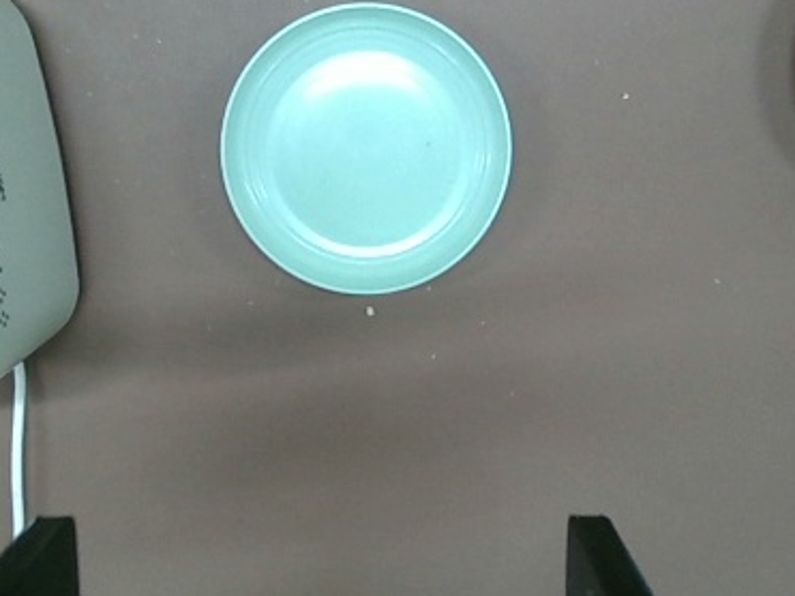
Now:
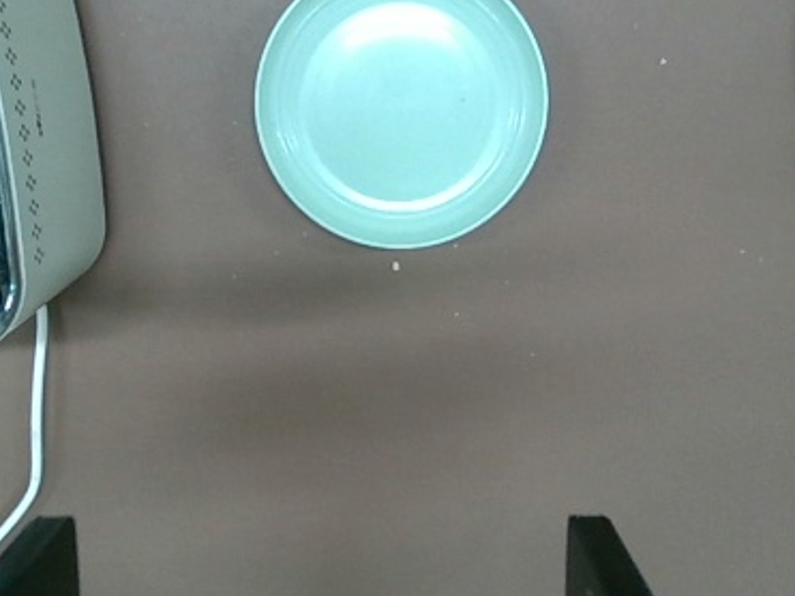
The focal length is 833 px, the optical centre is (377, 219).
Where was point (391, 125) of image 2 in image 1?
[358, 171]
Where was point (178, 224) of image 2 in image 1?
[152, 278]
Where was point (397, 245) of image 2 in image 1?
[370, 290]
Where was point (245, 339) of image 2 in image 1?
[223, 391]
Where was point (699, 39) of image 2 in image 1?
[660, 73]
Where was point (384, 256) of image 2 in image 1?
[358, 301]
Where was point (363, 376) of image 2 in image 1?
[343, 422]
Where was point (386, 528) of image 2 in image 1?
[374, 576]
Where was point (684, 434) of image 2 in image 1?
[671, 468]
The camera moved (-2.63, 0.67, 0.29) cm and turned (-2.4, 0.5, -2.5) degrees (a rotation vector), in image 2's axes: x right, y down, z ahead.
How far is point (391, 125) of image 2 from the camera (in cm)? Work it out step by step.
Same point in image 1: (358, 171)
Lens distortion: small
Without the rotation = (358, 171) rotated by (2.4, -0.5, 2.5) degrees = (354, 135)
Parallax in x = 354 - 391 = -37 px
Pixels from centre = 354 - 377 = -23 px
Depth = (focal length · move right - pixels from centre · move ahead) / parallax = (833 · (-2.63) - (-23) · 0.29) / (-37) = (-2190.79 - (-6.67)) / (-37) = -2184.12 / (-37) = 59.0 cm
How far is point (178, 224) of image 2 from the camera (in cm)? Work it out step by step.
Same point in image 1: (152, 278)
Lens distortion: small
Without the rotation = (152, 278) rotated by (2.4, -0.5, 2.5) degrees = (143, 233)
Parallax in x = 143 - 178 = -35 px
Pixels from centre = 143 - 377 = -234 px
Depth = (focal length · move right - pixels from centre · move ahead) / parallax = (833 · (-2.63) - (-234) · 0.29) / (-35) = (-2190.79 - (-67.86)) / (-35) = -2122.93 / (-35) = 60.7 cm
